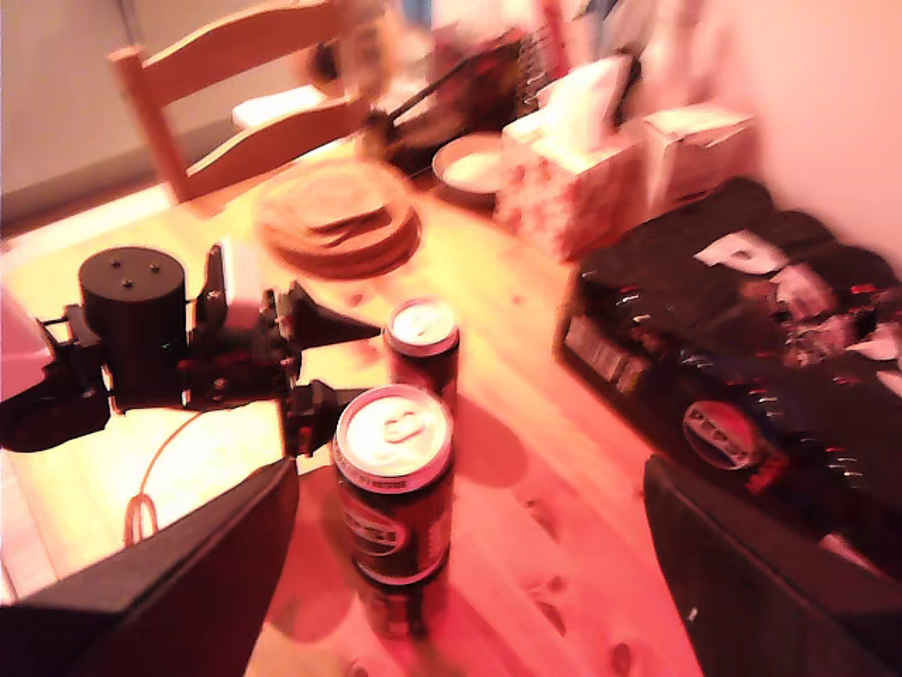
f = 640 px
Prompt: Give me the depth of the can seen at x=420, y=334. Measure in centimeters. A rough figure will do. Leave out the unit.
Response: 52

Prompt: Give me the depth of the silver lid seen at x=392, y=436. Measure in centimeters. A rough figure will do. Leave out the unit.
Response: 32

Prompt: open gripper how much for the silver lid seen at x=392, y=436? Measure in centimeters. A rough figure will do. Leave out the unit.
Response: 6

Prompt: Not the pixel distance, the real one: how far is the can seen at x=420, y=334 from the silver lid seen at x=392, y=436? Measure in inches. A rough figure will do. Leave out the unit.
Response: 8

